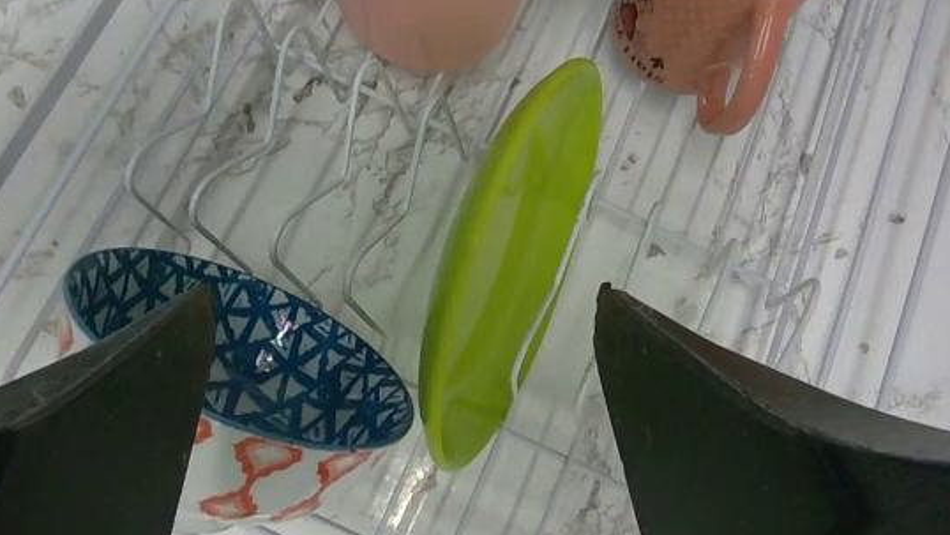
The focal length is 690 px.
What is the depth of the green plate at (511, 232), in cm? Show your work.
Physical size ≈ 12.8 cm
Opposite edges: (431, 455), (572, 60)
Size in the image = √((572 − 431)² + (455 − 60)²) = 419 px
Depth = focal length × physical size / size in the image = 690 × 12.8 / 419 = 21.1 cm
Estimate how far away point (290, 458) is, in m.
0.17
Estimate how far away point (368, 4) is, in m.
0.29
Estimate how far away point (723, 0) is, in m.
0.26
